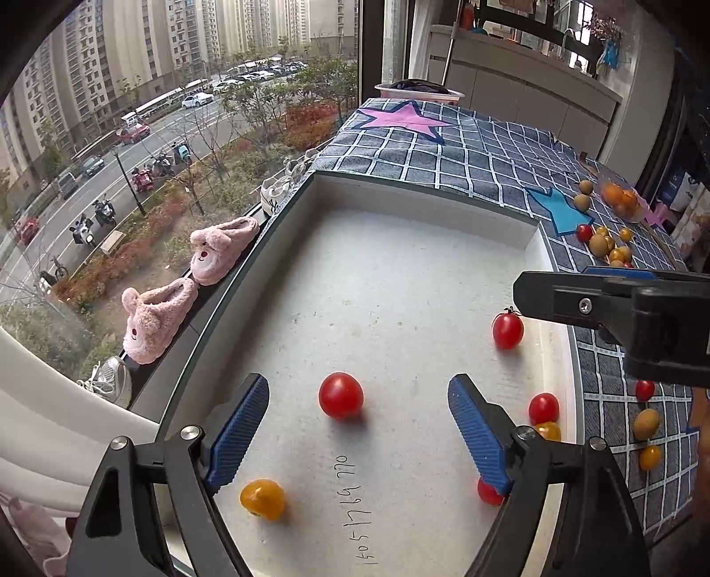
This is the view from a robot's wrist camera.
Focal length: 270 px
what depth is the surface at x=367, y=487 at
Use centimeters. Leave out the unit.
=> 11
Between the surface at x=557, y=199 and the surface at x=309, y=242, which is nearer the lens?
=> surface at x=309, y=242
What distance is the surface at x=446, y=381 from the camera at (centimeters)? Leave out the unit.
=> 15
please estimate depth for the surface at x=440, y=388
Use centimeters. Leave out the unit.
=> 15
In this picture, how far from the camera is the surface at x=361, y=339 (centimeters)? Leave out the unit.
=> 16
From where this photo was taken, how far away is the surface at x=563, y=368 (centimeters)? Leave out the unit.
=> 13
